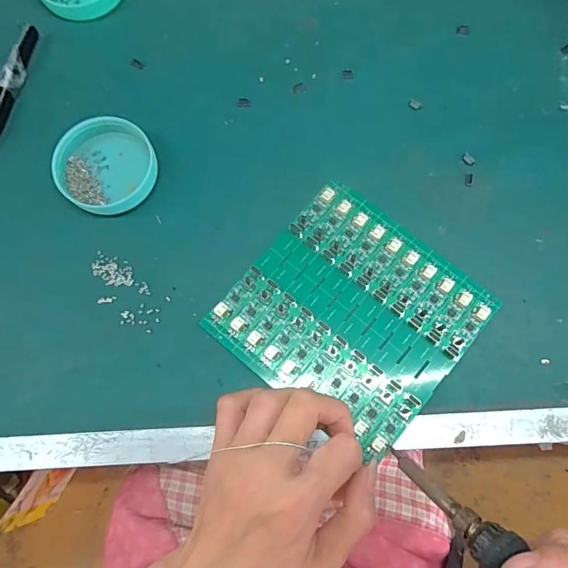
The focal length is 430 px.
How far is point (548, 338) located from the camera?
0.855 feet

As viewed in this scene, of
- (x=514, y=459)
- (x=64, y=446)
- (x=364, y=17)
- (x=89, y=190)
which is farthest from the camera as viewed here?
(x=514, y=459)

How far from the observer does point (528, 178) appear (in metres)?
0.29

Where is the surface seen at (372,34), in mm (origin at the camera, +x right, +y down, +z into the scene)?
(67, -184, 335)

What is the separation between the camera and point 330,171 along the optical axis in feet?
1.01

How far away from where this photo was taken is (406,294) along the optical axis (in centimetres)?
27.3

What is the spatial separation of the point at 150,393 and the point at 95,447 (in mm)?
44

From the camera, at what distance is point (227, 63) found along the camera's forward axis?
1.102 feet

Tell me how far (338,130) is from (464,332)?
16.6 centimetres

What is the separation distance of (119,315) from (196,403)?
0.08 m

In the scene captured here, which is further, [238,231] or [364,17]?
[364,17]

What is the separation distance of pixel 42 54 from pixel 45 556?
1.11 meters

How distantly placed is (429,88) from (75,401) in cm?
32.3

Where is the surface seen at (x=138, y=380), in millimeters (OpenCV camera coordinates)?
(-91, 62, 273)

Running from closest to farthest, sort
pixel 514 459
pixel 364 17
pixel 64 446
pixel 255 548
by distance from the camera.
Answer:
pixel 255 548 → pixel 64 446 → pixel 364 17 → pixel 514 459

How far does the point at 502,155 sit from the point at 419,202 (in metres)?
0.07

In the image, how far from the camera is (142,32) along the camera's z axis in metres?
0.35

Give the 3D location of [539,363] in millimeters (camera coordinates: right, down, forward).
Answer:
(161, 50, 255)

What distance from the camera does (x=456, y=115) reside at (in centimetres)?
30.9

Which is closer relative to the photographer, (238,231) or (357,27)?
(238,231)

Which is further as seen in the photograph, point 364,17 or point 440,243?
point 364,17

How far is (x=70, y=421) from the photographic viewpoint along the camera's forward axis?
0.27 metres

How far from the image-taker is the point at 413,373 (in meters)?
0.26
